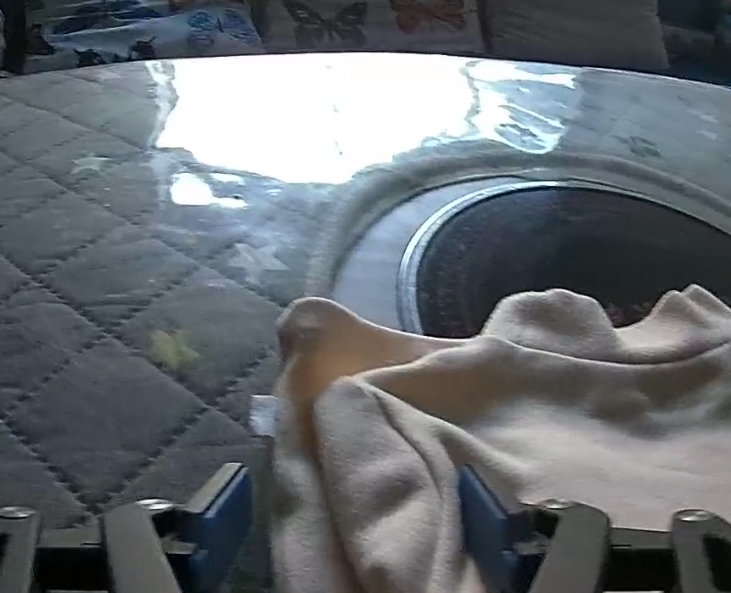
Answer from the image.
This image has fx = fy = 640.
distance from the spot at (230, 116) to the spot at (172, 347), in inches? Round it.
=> The distance is about 8 inches.
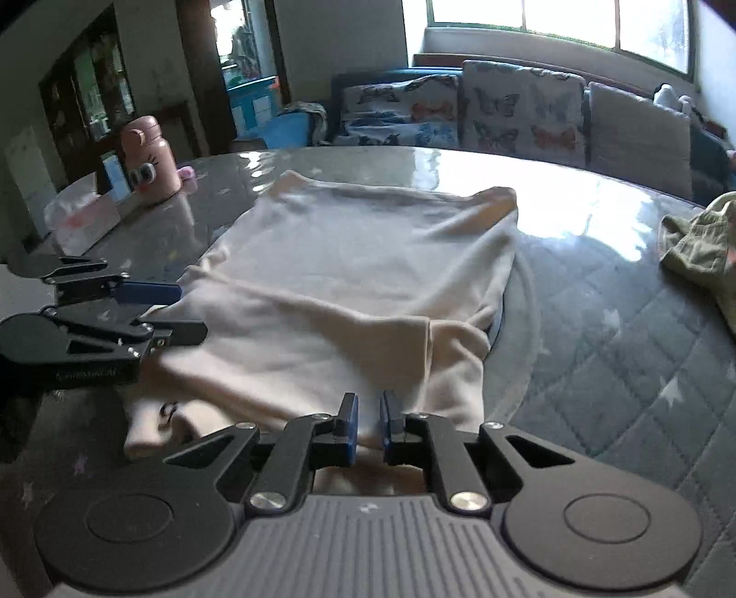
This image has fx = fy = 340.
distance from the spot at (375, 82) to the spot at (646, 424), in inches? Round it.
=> The distance is about 75 inches.
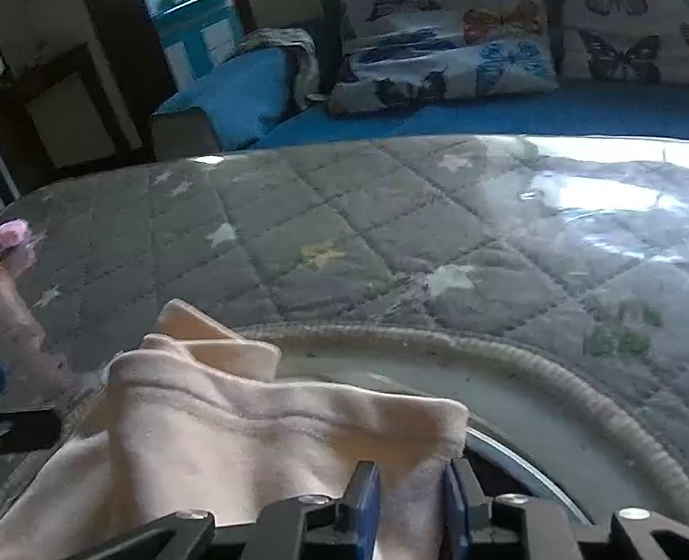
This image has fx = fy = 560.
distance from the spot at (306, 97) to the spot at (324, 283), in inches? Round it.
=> The distance is about 53 inches.
